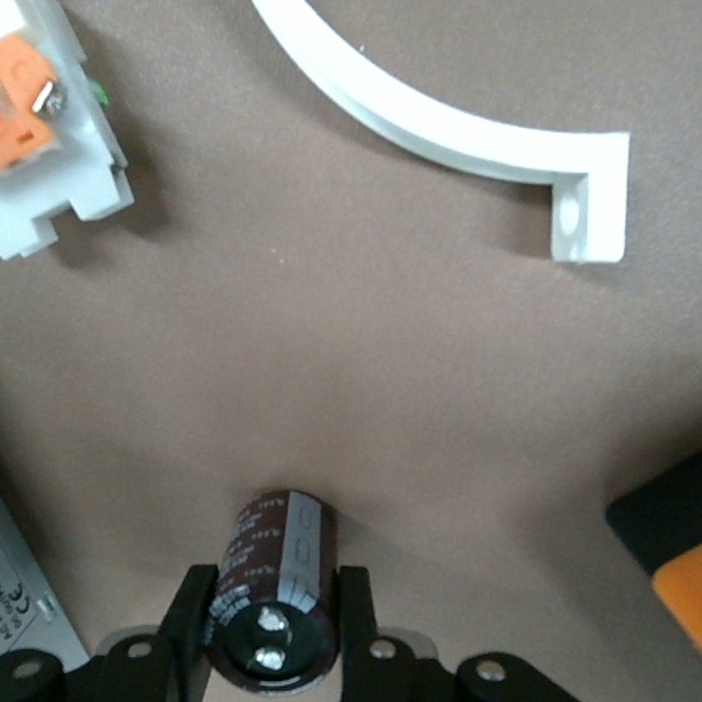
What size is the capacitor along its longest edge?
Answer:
Approximately 49 millimeters
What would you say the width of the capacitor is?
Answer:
Approximately 26 millimeters
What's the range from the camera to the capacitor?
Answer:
Approximately 129 millimeters
